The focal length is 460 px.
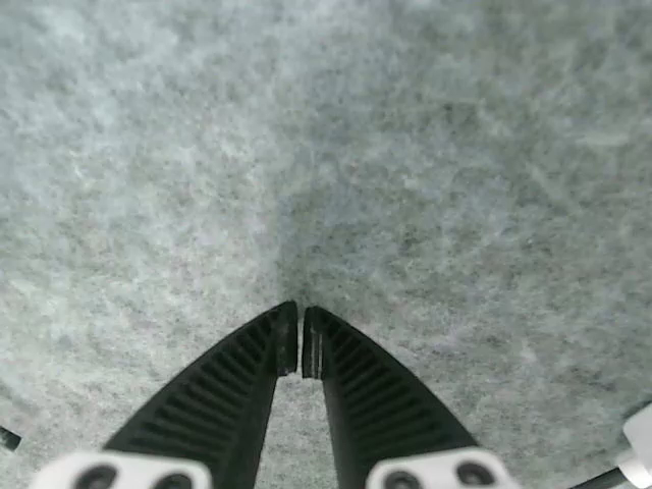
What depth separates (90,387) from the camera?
14.1 cm

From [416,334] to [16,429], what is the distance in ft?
0.450

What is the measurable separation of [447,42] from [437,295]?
0.059m

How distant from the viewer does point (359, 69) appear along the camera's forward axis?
0.294 ft

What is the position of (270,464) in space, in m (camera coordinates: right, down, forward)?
(-0.022, 0.074, 0.156)

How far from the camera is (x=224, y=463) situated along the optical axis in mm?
78

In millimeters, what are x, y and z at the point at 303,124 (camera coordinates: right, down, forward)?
(-7, -25, 96)

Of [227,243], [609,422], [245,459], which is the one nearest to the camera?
[245,459]

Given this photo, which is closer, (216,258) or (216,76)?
(216,76)

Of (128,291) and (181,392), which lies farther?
(128,291)

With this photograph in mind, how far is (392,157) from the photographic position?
98 millimetres

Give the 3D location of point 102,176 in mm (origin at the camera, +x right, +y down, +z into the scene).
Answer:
(-53, -15, 104)

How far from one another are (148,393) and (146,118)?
0.086 metres

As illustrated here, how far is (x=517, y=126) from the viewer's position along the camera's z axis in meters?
0.094

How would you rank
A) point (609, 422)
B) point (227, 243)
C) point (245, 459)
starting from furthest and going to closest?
point (609, 422)
point (227, 243)
point (245, 459)

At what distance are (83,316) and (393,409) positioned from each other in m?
0.089

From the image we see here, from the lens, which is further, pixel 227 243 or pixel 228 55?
pixel 227 243

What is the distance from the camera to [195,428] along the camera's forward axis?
84mm

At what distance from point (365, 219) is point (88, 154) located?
0.063 metres

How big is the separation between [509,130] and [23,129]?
0.103 meters

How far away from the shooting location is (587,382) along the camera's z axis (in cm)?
12.9

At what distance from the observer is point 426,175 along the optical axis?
10.0 centimetres

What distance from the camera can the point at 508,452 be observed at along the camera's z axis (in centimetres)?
14.7
